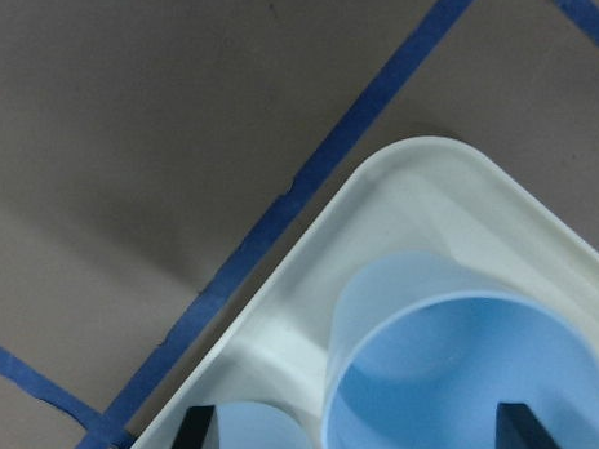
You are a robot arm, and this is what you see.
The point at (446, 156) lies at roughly 0.22 meters from the camera.
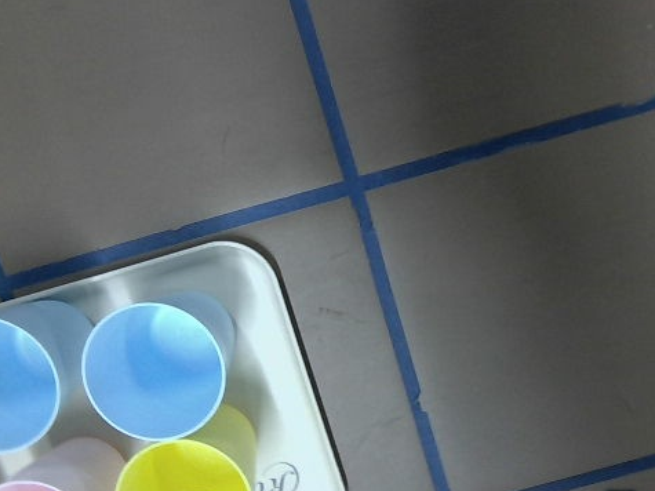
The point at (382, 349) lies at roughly 0.42 meters from the camera.
